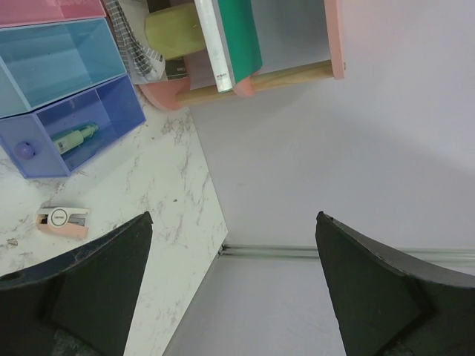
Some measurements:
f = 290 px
The pale pink stapler measures 35 millimeters across.
The depth of the blue bin @ (x=52, y=61) is 384 millimeters.
